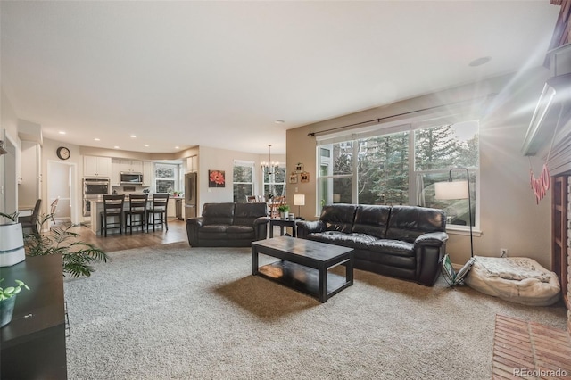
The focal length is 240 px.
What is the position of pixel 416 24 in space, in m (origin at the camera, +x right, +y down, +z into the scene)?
(1.18, -1.49, 2.17)

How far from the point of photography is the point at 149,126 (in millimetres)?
5605

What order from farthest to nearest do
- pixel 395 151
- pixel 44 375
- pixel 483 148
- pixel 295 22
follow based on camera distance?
1. pixel 395 151
2. pixel 483 148
3. pixel 295 22
4. pixel 44 375

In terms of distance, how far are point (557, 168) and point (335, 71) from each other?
2.30m

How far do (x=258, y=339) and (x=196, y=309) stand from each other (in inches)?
30.5

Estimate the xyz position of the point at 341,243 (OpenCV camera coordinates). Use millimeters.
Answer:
(828, 789, 3580)

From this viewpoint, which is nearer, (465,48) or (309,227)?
(465,48)

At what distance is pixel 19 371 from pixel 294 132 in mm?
5521

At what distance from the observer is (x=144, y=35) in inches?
91.0

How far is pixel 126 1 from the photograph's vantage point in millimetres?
1890

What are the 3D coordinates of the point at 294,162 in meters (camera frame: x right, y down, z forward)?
(0.23, -0.66, 5.81)

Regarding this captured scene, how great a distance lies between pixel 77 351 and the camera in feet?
5.54

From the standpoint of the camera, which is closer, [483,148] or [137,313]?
[137,313]

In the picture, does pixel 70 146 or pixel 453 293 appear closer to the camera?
pixel 453 293

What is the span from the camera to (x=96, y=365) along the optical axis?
1572 millimetres

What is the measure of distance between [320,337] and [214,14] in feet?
9.14

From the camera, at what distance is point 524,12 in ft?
6.70

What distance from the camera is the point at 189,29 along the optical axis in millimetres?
2244

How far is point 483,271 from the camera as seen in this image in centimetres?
270

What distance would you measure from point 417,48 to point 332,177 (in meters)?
2.97

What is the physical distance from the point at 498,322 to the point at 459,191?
1.52 m

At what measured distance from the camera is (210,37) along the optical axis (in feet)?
7.72

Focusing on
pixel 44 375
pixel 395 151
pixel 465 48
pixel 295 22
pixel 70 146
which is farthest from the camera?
pixel 70 146
